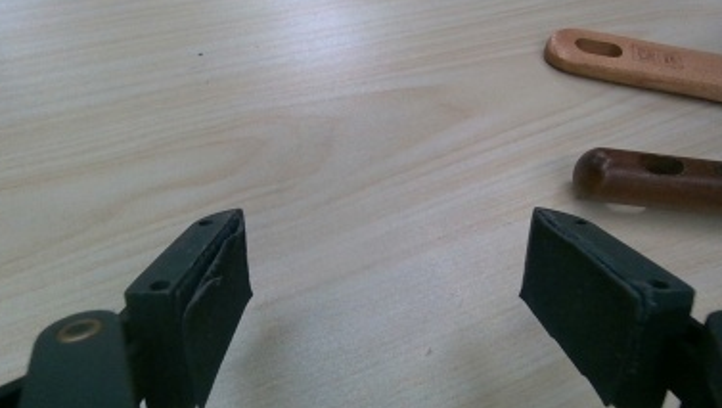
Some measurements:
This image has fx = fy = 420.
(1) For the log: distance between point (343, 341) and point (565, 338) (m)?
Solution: 0.059
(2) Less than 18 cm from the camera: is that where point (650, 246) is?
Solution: yes
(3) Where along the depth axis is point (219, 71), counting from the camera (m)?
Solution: 0.173
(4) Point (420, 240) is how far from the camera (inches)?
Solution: 5.4
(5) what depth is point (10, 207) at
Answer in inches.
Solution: 5.3
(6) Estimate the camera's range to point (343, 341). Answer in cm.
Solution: 11.9
